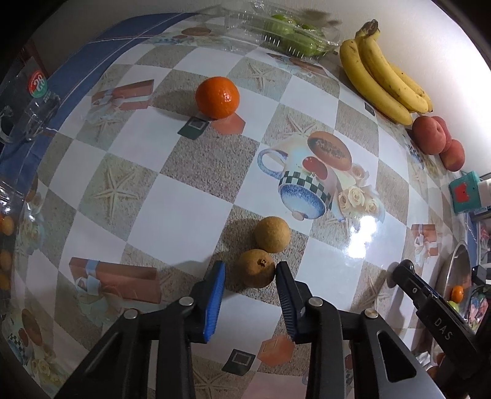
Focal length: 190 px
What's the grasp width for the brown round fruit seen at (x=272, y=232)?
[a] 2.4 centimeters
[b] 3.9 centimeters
[a]
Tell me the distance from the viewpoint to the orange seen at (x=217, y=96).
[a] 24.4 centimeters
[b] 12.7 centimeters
[b]
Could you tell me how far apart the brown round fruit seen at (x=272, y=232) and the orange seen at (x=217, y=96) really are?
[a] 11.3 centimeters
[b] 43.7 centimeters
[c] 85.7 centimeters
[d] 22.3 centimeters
[a]
